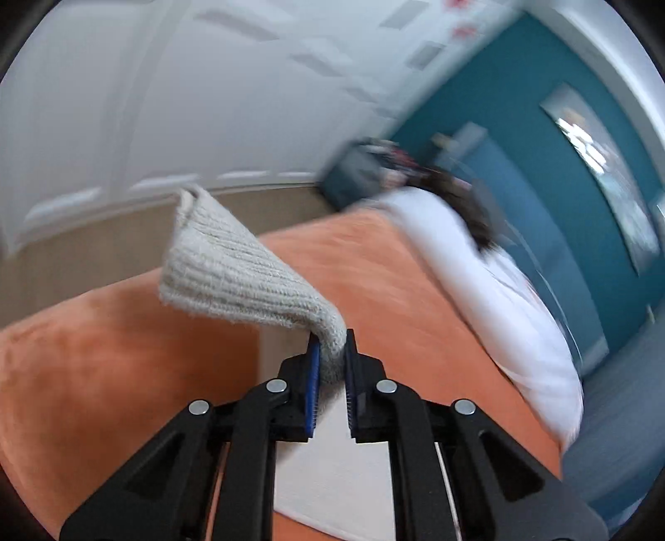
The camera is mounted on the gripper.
Operator: Could you tell me how far apart the point at (503,214) and the point at (431,68) really are? Measure in inches.
Robot: ~38.6 inches.
Operator: Between the point at (525,186) and the point at (279,430), which is nearer the lens?
Robot: The point at (279,430).
Operator: What's the additional depth of the point at (228,79) compared with the point at (141,291)? Measure in inches.
Robot: ~14.3 inches.
Operator: What depth would a depth sensor at the camera report for the point at (503,214)? Measure in inches.
Robot: ~42.5 inches.
Operator: Could you estimate how far the point at (257,157) is from the camera? Measure in inches.
Robot: ~38.4 inches.
Operator: Say the depth of the point at (431,68). Measure in inches.
Robot: ~43.9 inches.
Operator: What's the straight distance from the point at (279,430) over to the point at (525,186)? Measure in inches.
Robot: ~67.2 inches.
